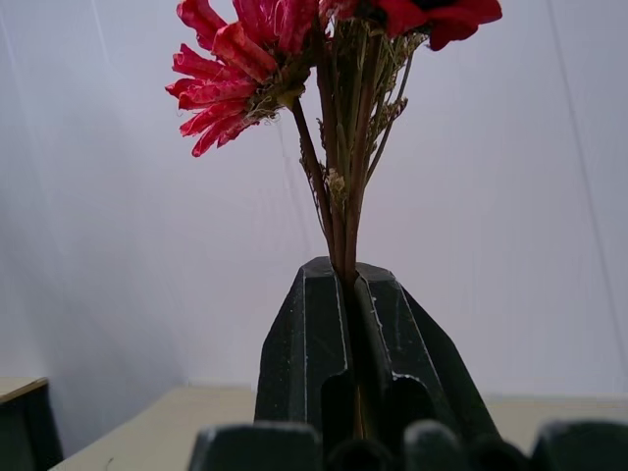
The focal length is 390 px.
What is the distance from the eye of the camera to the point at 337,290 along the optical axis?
0.248 feet

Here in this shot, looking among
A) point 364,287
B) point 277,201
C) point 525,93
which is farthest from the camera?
point 277,201

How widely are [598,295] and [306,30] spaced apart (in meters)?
0.531

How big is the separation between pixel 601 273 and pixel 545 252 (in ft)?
0.207

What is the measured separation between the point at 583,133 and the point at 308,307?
0.515 metres

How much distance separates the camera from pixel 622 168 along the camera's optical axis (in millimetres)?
437

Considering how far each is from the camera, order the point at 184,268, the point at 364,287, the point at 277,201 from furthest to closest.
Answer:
1. the point at 184,268
2. the point at 277,201
3. the point at 364,287

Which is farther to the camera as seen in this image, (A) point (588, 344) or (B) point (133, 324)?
(B) point (133, 324)

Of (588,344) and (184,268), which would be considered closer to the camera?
(588,344)

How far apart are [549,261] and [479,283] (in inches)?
3.48

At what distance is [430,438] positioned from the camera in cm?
4.9

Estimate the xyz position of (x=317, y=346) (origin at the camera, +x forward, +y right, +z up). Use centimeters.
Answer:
(6.2, 0.1, -1.8)

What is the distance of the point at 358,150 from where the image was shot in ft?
0.285

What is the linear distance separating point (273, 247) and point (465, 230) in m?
0.324

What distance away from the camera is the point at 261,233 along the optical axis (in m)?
0.700

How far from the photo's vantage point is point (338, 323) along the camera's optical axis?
6.7 cm

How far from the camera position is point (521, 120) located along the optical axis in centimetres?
47.7

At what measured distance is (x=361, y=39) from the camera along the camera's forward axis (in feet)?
0.272

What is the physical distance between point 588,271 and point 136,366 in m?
0.913

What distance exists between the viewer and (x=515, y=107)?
478 millimetres

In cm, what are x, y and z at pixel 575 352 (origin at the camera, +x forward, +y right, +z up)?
(48.3, 33.7, -15.0)

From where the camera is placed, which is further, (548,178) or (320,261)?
(548,178)

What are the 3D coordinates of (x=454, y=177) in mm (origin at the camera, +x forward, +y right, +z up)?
(524, 198, 78)
